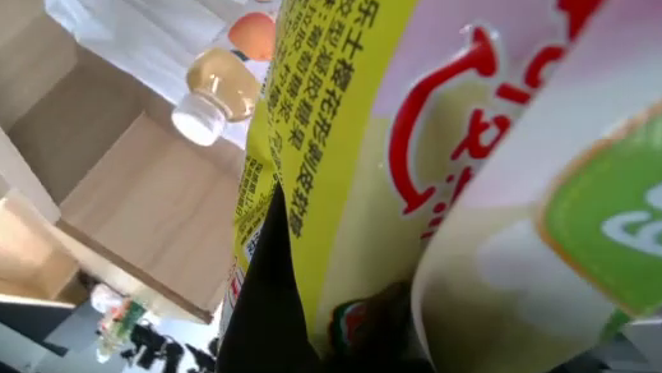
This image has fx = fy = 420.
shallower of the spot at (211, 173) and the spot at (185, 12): The spot at (185, 12).
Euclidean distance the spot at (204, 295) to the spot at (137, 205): 20.5 cm.
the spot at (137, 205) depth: 72.8 cm.
